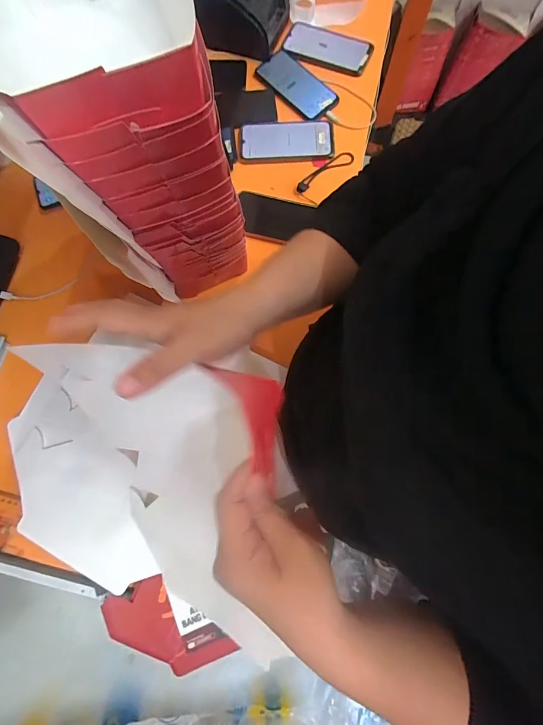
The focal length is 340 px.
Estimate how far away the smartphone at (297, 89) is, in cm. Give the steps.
Edges: (264, 62), (325, 113)
Physical size across the line of sight ≈ 15.4 cm
Size in pixels = sqrt((325 - 264)^2 + (113 - 62)^2) = 80 px
Depth = focal length * physical size / size in pixels = 340 * 15.4 / 80 = 65.5 cm
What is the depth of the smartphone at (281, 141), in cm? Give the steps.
Edges: (239, 143), (333, 139)
Physical size across the line of sight ≈ 17.2 cm
Size in pixels = sqrt((333 - 239)^2 + (143 - 139)^2) = 94 px
Depth = focal length * physical size / size in pixels = 340 * 17.2 / 94 = 62.2 cm
